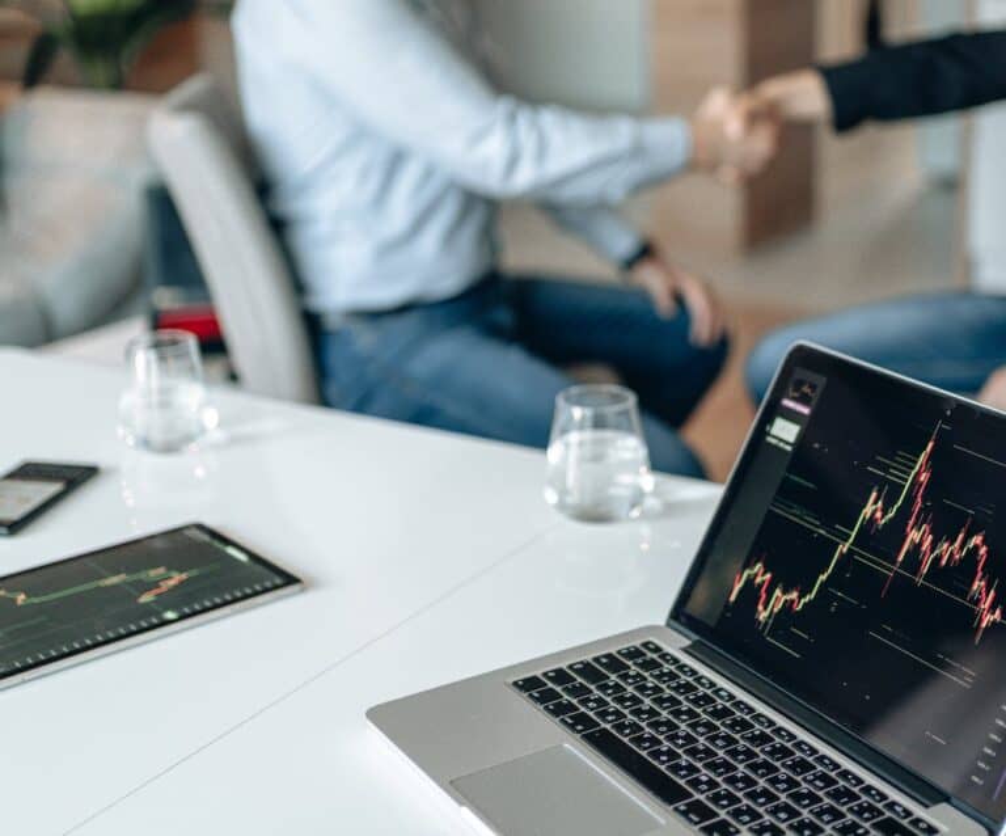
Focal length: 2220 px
What's the depth to the shirt sleeve @ x=599, y=229? Reply in plain English. 2.95m, roughly.
the laptop key @ x=637, y=767 further than 3m from cam No.
What's the depth to the surface at x=246, y=651? Reply in plain English. Its depth is about 1.83m.
Estimate depth: the surface at x=474, y=164. Reply in plain English. Roughly 2.63m from the viewpoint.
Depth estimate for the surface at x=385, y=624, please. Reply in plain English. It's 1.86m away.
what depth is the surface at x=15, y=603 at
Reply in plain English. It's roughly 1.89m from the lens.
